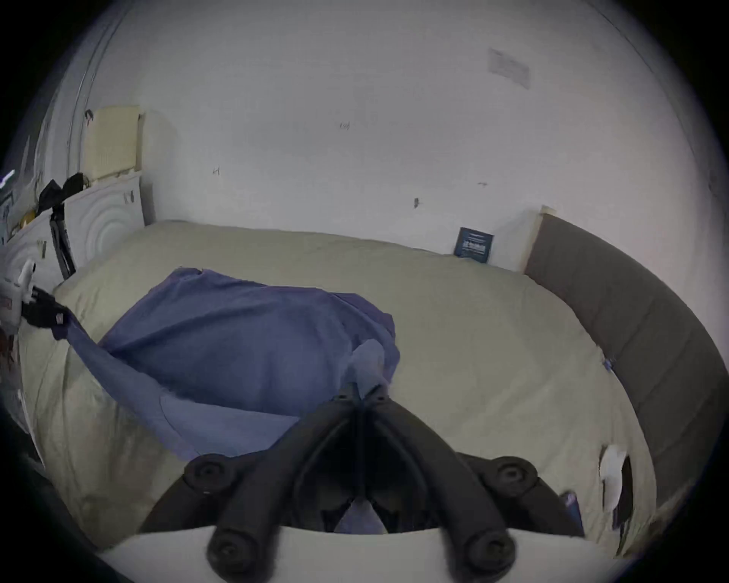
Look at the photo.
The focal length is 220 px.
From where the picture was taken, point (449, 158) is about 724 mm away.
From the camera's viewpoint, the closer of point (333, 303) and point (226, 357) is point (226, 357).
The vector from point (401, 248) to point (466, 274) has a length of 281 mm.
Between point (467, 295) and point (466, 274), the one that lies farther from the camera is point (466, 274).
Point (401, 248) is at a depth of 846 mm.
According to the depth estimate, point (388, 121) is 669 mm from the camera.
